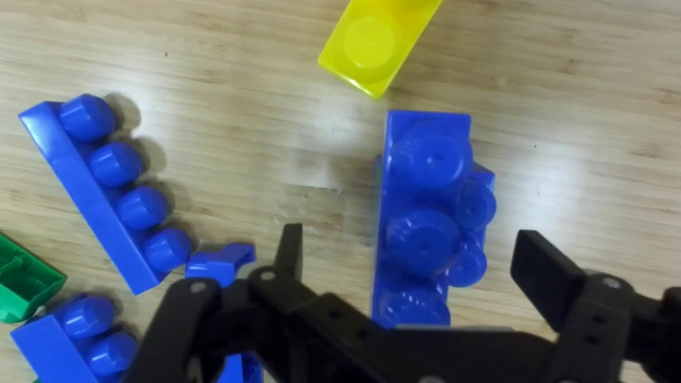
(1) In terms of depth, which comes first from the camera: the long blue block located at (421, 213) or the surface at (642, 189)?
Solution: The long blue block located at (421, 213)
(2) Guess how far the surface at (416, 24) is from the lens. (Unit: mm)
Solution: Approximately 155 mm
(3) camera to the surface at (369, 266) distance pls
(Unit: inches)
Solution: Approximately 10.7 in
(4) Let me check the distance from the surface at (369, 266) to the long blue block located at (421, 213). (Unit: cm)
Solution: Approximately 13.5 cm
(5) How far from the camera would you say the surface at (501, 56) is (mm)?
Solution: Approximately 230 mm
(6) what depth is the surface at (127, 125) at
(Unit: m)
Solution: Approximately 0.257 m
